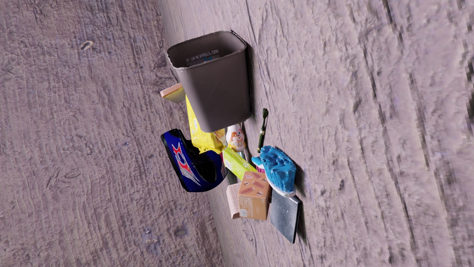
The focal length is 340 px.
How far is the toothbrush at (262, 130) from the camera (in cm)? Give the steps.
Edges: (266, 108), (260, 152)
Real size parallel to the image plane ~ 12.1 cm
Size in pixels = sqrt((266 - 260)**2 + (152 - 108)**2) = 44 px
Distance = focal length * real size / size in pixels = 340 * 12.1 / 44 = 93.5 cm
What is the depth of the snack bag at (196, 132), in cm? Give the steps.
Edges: (186, 95), (219, 154)
Real size parallel to the image plane ~ 23.4 cm
Size in pixels = sqrt((219 - 186)**2 + (154 - 95)**2) = 68 px
Distance = focal length * real size / size in pixels = 340 * 23.4 / 68 = 117.0 cm
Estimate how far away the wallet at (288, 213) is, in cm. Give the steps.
Edges: (296, 195), (287, 240)
Real size parallel to the image plane ~ 10.9 cm
Size in pixels = sqrt((296 - 287)**2 + (240 - 195)**2) = 46 px
Distance = focal length * real size / size in pixels = 340 * 10.9 / 46 = 80.6 cm
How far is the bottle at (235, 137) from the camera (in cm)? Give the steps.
Edges: (237, 123), (237, 152)
Real size parallel to the image plane ~ 9.4 cm
Size in pixels = 152 - 123 = 29 px
Distance = focal length * real size / size in pixels = 340 * 9.4 / 29 = 110.2 cm
